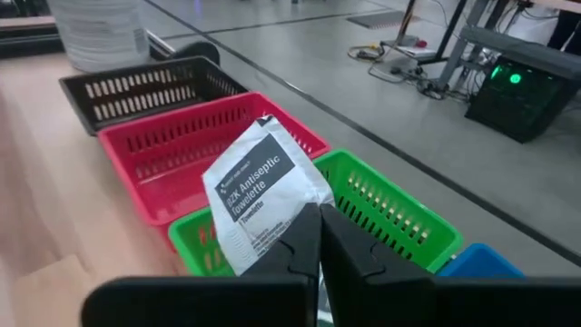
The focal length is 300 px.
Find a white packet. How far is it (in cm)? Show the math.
Pixel: (263, 178)
Endpoints: (214, 222), (305, 154)
Size in pixels = sqrt((305 - 214)^2 + (222 - 154)^2) = 114 px
True size ≈ 4.8 cm
Depth = focal length * true size / size in pixels = 300 * 4.8 / 114 = 12.6 cm
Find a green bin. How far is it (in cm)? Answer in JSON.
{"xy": [372, 201], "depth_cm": 23.3}
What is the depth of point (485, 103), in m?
2.24
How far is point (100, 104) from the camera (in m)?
0.31
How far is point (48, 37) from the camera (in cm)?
43.7
